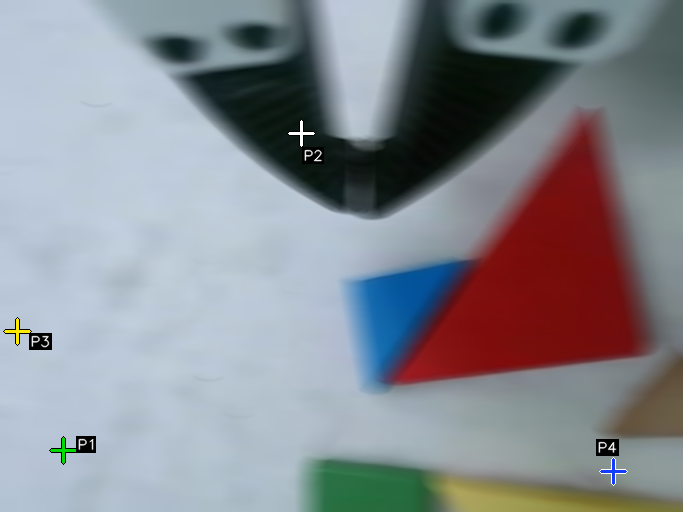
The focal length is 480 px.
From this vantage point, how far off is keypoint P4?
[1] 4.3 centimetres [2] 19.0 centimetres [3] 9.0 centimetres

2

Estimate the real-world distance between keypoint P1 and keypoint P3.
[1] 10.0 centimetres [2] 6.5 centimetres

2

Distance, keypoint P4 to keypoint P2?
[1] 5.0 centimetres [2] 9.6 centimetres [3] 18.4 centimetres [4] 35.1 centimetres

3

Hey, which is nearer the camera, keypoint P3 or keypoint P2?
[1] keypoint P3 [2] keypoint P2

2

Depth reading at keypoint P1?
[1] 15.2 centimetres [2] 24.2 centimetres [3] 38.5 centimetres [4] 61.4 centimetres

2

